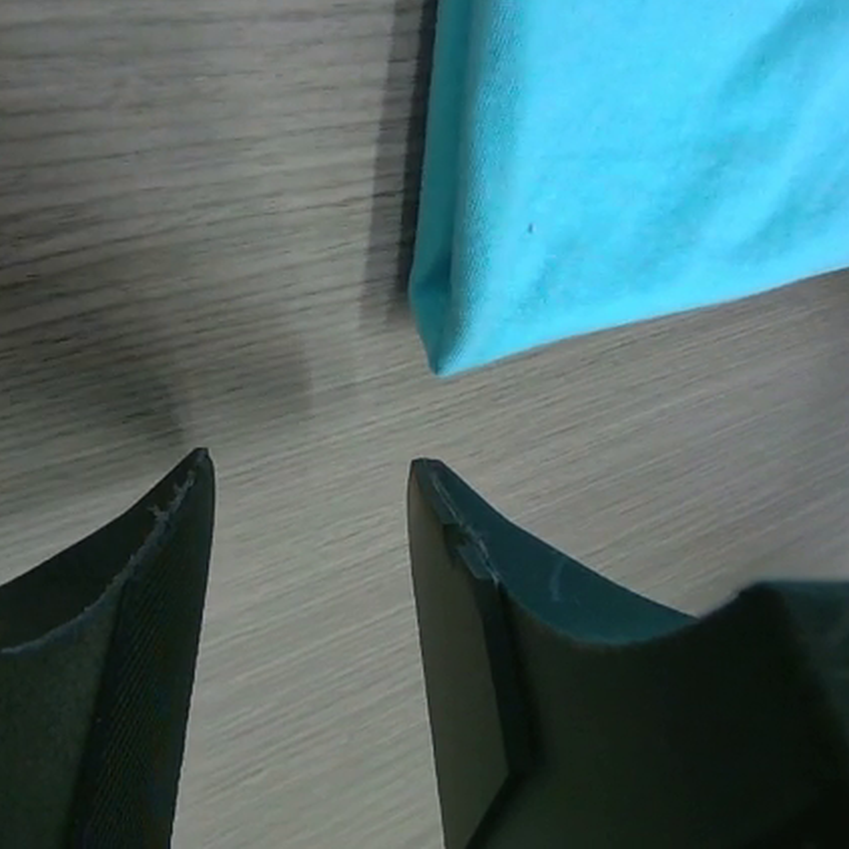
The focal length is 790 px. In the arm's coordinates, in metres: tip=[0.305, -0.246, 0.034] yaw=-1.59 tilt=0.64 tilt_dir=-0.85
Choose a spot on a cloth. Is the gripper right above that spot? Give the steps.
Cloth: pixel (703, 87)
Where the gripper would land: (270, 423)
Error right in the image ≈ 0.096 m
Error up in the image ≈ 0.064 m
Image right, in the arm's axes = (cos(yaw), sin(yaw)) = (cos(-1.59), sin(-1.59)) = (-0.019, -1.000)
Image up, in the arm's axes = (-sin(yaw), cos(yaw)) = (1.000, -0.019)
Move = error right × image right + error up × image up = 0.096 × (-0.019, -1.000) + 0.064 × (1.000, -0.019) = (0.062, -0.097) m
Target = tip + move = (0.305, -0.246) + (0.062, -0.097) = (0.367, -0.343) m
Distance to move = √(0.062² + (-0.097)²) = 0.115 m
Lined up (within 0.02 m)? 0.115 ≥ 0.02, so no
